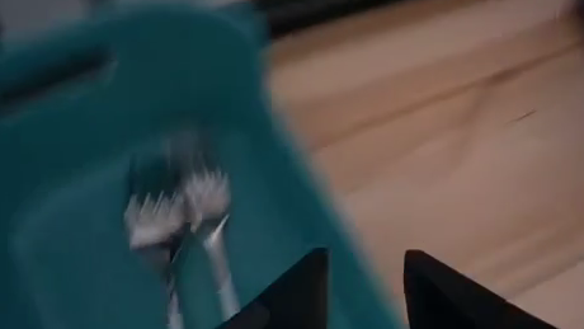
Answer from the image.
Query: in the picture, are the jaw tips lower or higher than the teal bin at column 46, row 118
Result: lower
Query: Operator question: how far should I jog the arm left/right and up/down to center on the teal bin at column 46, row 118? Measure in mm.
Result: left 118 millimeters, then up 32 millimeters
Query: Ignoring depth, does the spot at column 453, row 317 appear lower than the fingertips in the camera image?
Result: yes
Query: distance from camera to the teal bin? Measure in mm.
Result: about 151 millimeters
